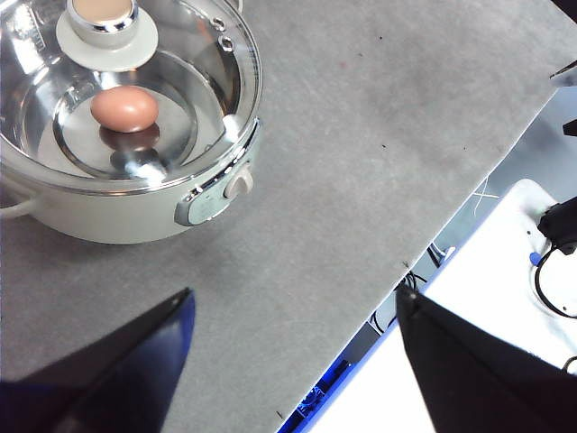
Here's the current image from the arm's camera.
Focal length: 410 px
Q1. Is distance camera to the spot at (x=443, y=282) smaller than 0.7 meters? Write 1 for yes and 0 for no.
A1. 1

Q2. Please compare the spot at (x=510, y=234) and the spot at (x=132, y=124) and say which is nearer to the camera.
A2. The spot at (x=132, y=124)

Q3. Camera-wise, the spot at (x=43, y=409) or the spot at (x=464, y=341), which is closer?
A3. The spot at (x=43, y=409)

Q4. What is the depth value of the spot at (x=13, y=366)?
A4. Around 0.359 meters

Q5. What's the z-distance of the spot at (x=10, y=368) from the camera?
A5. Around 0.358 meters

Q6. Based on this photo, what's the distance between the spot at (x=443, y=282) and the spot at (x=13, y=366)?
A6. Around 0.466 meters

